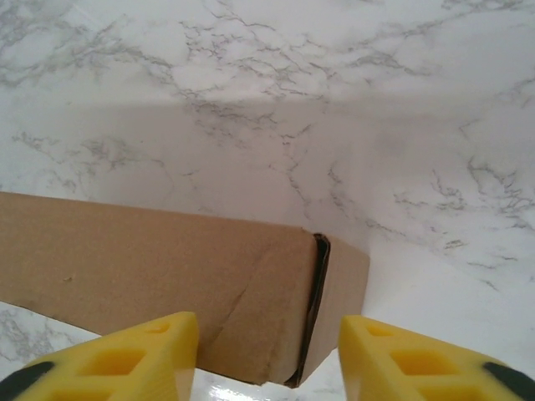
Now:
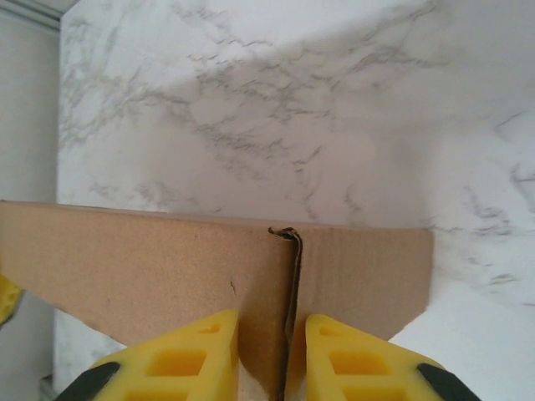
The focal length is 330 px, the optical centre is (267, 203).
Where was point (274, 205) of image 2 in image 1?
[255, 172]
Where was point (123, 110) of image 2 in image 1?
[83, 61]
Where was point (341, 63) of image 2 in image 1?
[340, 58]
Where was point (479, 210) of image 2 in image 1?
[442, 190]
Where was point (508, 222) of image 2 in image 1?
[462, 200]
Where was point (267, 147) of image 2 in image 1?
[255, 119]
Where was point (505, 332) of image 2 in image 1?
[452, 286]
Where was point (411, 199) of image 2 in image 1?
[388, 176]
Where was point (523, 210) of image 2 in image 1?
[474, 191]
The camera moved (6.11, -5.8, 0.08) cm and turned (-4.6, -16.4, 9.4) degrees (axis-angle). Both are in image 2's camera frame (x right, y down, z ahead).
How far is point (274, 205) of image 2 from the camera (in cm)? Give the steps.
In image 1: (255, 172)
Lens distortion: small
With the camera's turn undone = (255, 172) rotated by (4.6, 16.4, -9.4) degrees = (344, 138)
Shift in x = 344 - 274 = 70 px
Pixels from centre = 344 - 267 = 77 px
Depth = (focal length × move right - pixels from centre × move ahead) / shift = (330 × 6.11 - 77 × 0.08) / 70 = (2016.3 - 6.16) / 70 = 2010.14 / 70 = 28.7 cm
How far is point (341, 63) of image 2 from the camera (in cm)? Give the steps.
In image 1: (340, 58)
Lens distortion: small
With the camera's turn undone = (340, 58) rotated by (4.6, 16.4, -9.4) degrees = (422, -13)
Shift in x = 422 - 341 = 81 px
Pixels from centre = 422 - 267 = 155 px
Depth = (focal length × move right - pixels from centre × move ahead) / shift = (330 × 6.11 - 155 × 0.08) / 81 = (2016.3 - 12.4) / 81 = 2003.9 / 81 = 24.7 cm
